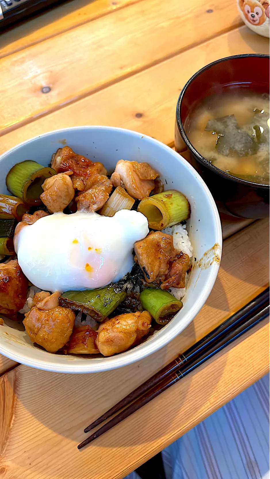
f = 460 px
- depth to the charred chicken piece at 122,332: 11 inches
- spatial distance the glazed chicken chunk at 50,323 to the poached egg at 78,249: 2 inches
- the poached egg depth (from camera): 12 inches
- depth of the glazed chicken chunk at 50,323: 11 inches
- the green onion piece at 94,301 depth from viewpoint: 11 inches
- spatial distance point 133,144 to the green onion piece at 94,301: 5 inches
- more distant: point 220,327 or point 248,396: point 248,396
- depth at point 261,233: 14 inches
